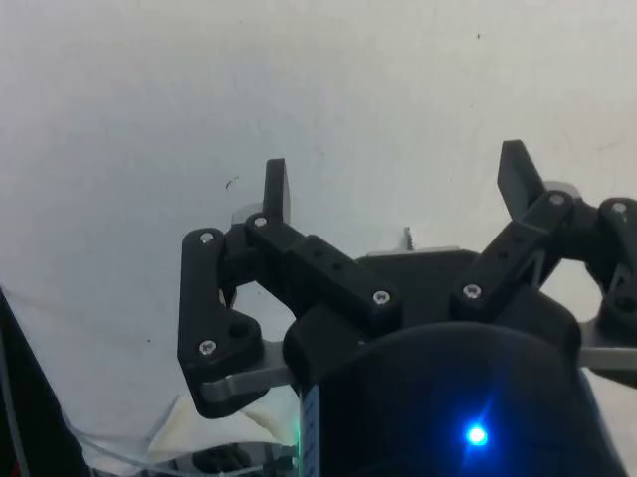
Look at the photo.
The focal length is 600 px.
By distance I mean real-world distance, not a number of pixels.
<question>For the log: distance between the spot at pixel (571,37) and the spot at pixel (341,129)? Use a full sentence.</question>
<answer>The spot at pixel (571,37) and the spot at pixel (341,129) sit about 17.2cm from each other.</answer>
<question>Which is the far one, the spot at pixel (566,93) or the spot at pixel (242,413)? Use a full sentence.</question>
<answer>Of the spot at pixel (566,93) and the spot at pixel (242,413), the one farther from the camera is the spot at pixel (242,413).</answer>
<question>Say the depth of the spot at pixel (43,403). Tell me briefly.</question>
<answer>The camera depth at the spot at pixel (43,403) is 67.4cm.</answer>
<question>Need depth of the spot at pixel (570,48) from the camera. Use a full sentence.</question>
<answer>In camera coordinates, the spot at pixel (570,48) has a depth of 42.8cm.</answer>
